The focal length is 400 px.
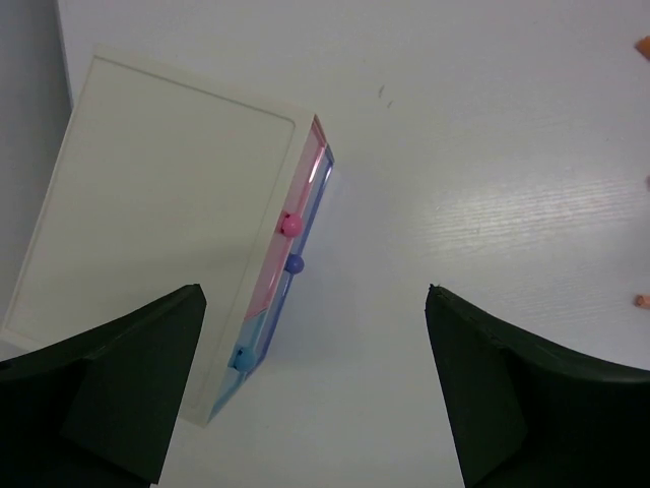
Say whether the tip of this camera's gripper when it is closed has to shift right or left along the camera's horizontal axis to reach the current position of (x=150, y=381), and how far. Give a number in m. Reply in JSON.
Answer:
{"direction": "left", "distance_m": 0.042}

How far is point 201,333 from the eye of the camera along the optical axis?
0.274 metres

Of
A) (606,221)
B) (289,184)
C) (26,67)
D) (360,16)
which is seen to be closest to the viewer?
(289,184)

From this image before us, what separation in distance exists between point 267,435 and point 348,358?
12.5 cm

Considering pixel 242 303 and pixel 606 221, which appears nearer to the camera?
pixel 242 303

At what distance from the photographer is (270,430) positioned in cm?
43.2

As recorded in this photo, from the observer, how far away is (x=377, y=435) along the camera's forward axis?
418mm

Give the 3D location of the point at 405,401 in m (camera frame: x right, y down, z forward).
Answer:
(0.080, 0.164, 0.414)

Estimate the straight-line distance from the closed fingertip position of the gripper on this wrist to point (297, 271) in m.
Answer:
0.241

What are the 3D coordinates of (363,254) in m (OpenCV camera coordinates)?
(0.036, 0.011, 0.419)

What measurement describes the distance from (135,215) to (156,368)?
0.200 m

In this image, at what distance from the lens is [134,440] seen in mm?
99

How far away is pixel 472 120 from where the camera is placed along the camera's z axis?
1.335 ft

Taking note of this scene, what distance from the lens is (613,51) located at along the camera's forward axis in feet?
1.283

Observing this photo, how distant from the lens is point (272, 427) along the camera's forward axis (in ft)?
1.415

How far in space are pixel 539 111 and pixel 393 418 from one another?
1.146 feet

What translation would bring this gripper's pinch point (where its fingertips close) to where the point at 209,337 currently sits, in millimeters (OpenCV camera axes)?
(-75, 45, 124)

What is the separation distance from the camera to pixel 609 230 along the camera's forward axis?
0.391 m

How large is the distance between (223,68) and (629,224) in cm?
45.1

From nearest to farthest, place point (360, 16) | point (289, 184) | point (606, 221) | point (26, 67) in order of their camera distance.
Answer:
point (289, 184), point (606, 221), point (360, 16), point (26, 67)

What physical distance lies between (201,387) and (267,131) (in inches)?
7.14

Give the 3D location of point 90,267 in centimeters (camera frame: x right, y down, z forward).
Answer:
(-17.2, 1.7, 28.5)

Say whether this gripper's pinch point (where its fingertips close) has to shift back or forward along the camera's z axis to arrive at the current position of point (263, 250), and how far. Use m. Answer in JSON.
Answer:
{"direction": "forward", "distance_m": 0.120}

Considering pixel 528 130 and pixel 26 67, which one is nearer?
pixel 528 130

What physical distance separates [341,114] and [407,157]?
0.274 ft

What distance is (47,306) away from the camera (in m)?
0.289

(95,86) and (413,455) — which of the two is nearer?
(95,86)
